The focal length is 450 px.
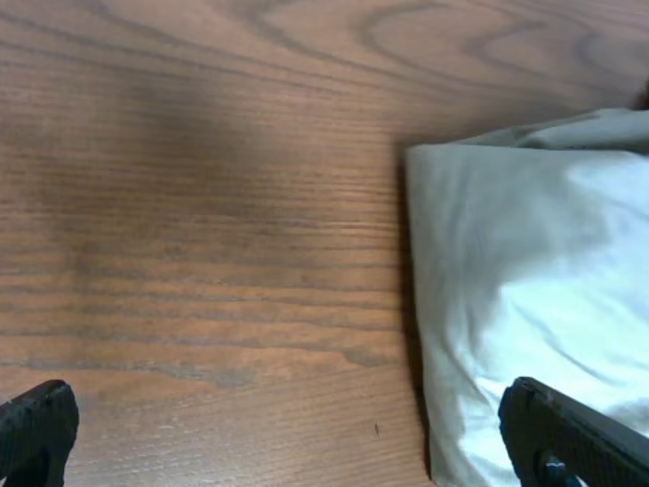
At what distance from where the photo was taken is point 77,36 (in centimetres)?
26.3

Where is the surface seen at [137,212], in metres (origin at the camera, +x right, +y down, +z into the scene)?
(-0.107, -0.018, 0.251)

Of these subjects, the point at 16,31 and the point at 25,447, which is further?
the point at 16,31

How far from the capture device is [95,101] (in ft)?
0.846

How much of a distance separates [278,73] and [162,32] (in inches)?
3.15

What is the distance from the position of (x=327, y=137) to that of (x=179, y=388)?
188 millimetres

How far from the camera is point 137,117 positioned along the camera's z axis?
26.5 cm

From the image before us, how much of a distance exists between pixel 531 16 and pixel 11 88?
44.0cm

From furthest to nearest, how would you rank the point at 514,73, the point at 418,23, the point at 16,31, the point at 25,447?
1. the point at 514,73
2. the point at 418,23
3. the point at 16,31
4. the point at 25,447

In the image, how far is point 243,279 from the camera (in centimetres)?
26.6

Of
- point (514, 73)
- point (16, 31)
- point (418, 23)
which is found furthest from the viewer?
point (514, 73)

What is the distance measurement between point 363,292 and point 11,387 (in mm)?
200

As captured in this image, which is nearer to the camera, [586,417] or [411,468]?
[586,417]

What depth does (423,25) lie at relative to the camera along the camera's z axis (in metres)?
0.381

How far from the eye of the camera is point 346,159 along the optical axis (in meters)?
0.317

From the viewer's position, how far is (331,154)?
0.313 meters

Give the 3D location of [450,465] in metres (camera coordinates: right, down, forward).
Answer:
(0.072, 0.128, 0.265)

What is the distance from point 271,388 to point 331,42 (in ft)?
0.817

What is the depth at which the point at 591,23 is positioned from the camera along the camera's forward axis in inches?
18.75

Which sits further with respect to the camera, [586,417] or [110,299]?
[110,299]

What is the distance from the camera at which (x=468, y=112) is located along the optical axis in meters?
0.375

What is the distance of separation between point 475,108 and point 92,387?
34.1 centimetres

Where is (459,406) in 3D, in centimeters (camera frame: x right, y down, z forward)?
(7.5, 9.2, 26.0)
